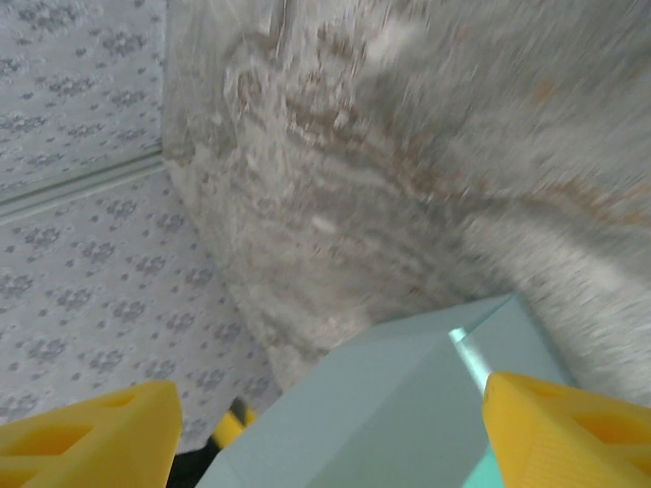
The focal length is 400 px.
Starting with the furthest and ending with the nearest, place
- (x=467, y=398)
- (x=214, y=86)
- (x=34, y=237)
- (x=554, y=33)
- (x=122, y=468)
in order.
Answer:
(x=34, y=237) → (x=214, y=86) → (x=467, y=398) → (x=554, y=33) → (x=122, y=468)

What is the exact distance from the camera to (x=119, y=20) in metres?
0.410

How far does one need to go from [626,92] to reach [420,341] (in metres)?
0.126

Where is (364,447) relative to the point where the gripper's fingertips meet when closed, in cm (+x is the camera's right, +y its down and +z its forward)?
(1.2, 3.7, 4.8)

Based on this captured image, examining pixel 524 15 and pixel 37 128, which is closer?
pixel 524 15

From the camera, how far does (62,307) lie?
2.118 feet

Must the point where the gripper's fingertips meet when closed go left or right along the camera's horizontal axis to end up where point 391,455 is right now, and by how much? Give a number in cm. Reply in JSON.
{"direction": "right", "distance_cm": 2.2}

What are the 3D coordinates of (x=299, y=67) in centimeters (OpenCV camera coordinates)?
(-1.7, -11.3, 25.2)

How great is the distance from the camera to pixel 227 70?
1.103 ft

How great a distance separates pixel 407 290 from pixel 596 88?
0.159 m

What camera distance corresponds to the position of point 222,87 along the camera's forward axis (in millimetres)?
362

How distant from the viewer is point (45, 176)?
25.19 inches

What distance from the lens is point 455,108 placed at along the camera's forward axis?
172 millimetres

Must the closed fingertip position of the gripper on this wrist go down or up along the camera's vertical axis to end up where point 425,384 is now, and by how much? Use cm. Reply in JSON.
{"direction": "down", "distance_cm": 2.1}

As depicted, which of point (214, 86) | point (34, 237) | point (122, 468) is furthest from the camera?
point (34, 237)

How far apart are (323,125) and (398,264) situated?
0.102m

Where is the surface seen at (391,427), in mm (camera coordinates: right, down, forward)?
(24, 69, 148)

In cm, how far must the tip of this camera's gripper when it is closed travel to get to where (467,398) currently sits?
9.4

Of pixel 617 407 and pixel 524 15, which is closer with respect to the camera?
pixel 617 407

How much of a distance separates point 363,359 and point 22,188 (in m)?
0.669

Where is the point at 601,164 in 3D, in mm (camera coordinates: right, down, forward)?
(94, -27, 134)

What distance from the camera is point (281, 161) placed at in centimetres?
32.8

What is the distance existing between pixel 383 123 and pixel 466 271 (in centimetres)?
9.0

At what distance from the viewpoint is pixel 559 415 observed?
6.9cm

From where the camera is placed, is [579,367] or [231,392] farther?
[231,392]

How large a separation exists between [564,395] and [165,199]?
30.01 inches

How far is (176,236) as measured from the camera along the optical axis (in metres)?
0.738
